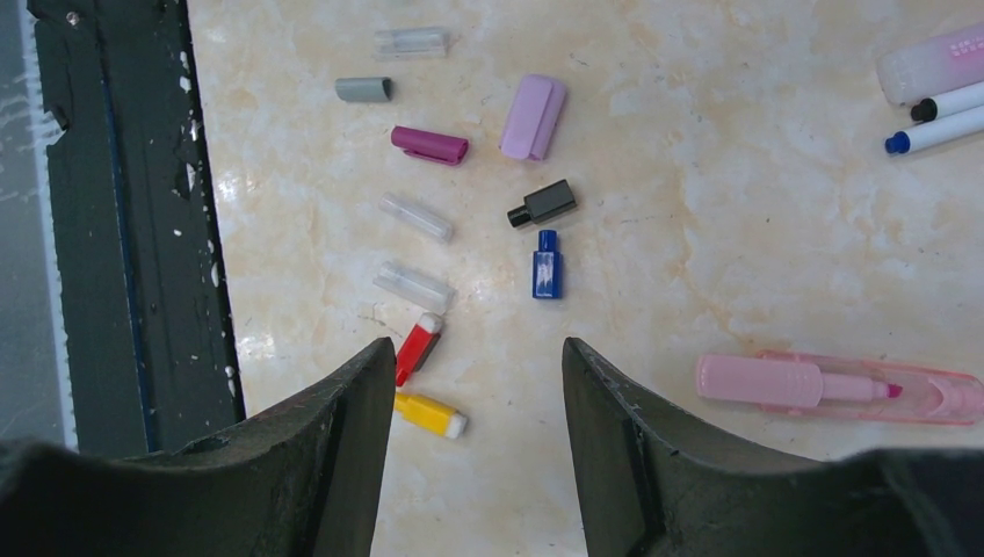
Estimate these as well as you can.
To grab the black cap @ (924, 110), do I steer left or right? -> right
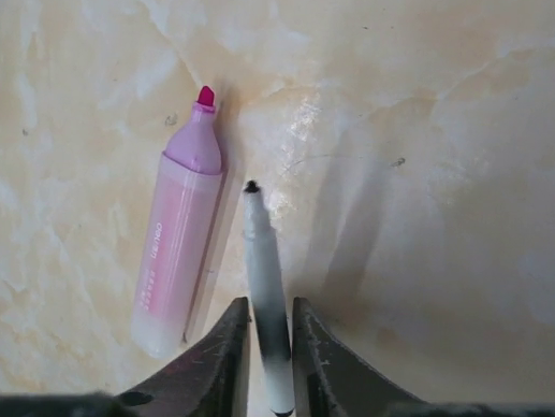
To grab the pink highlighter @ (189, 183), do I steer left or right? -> left
